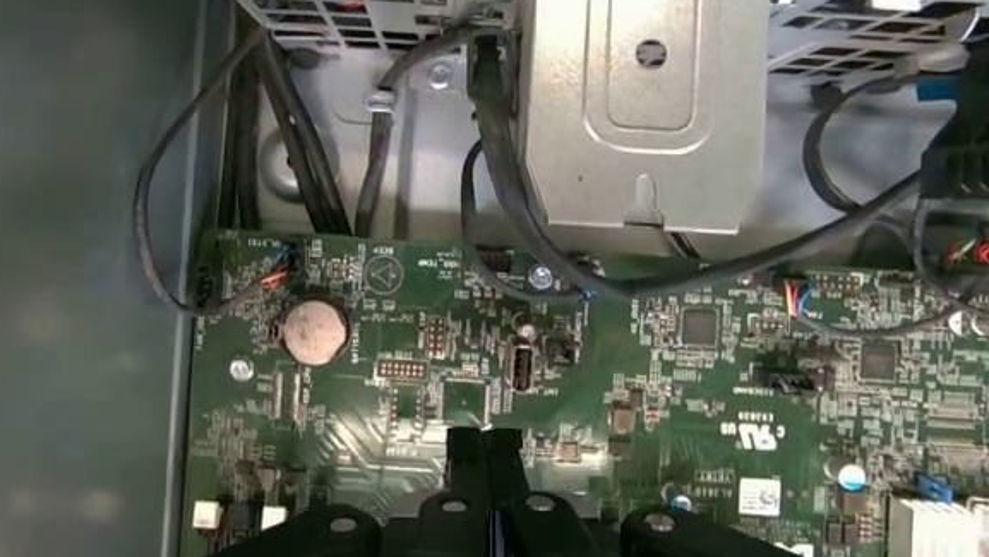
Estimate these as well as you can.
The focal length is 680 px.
Judging by the image, how wide do you think the coin battery is? I need it in centimetres. Reply in plain English.
The coin battery has a width of 2 cm.
Which object lies further away from the lens, the coin battery or the silvery drive cage? Reply in plain English.
Comparing the coin battery with the silvery drive cage, the object at greater depth is the coin battery.
Q: distance between the silvery drive cage located at (647, 28) and the coin battery located at (314, 328)? I need it in centimetres. Reply in plain English.
The vector from the silvery drive cage to the coin battery has a length of 13 cm.
